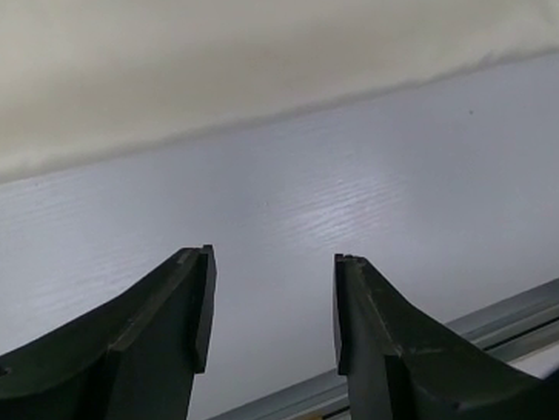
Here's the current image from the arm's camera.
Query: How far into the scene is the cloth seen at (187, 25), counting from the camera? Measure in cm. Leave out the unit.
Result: 29.4
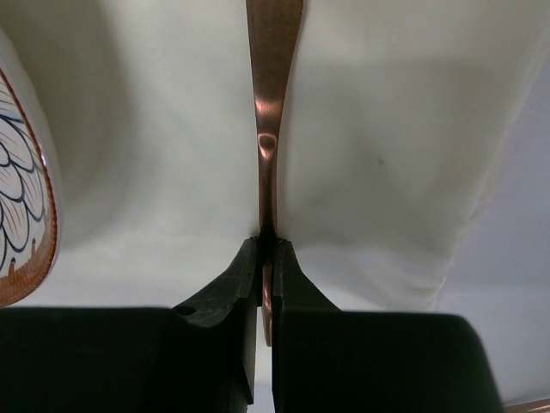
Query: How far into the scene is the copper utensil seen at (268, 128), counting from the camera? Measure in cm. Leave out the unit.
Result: 11.6
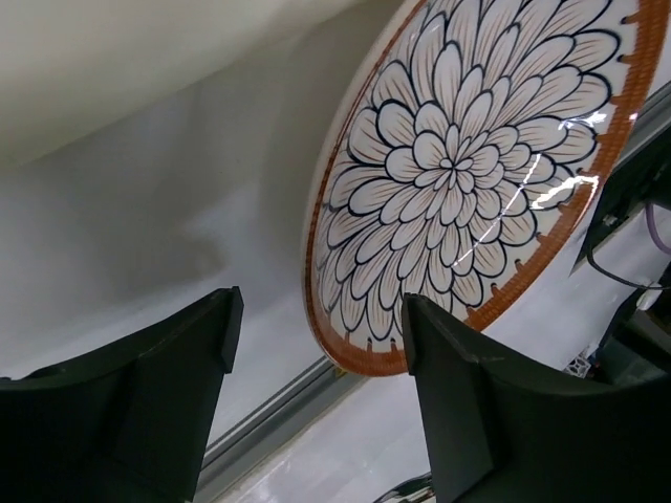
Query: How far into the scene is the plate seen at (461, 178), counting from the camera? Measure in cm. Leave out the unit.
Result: 20.8
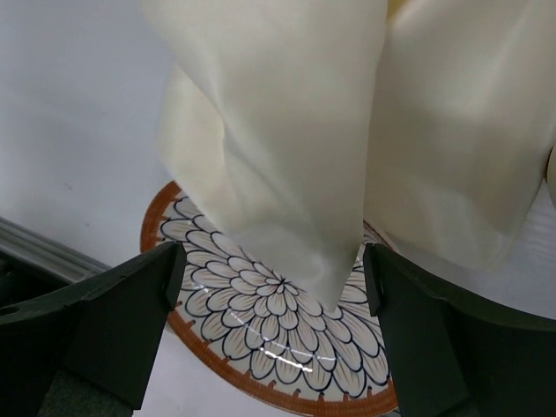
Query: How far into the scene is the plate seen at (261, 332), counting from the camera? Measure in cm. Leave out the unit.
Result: 28.5
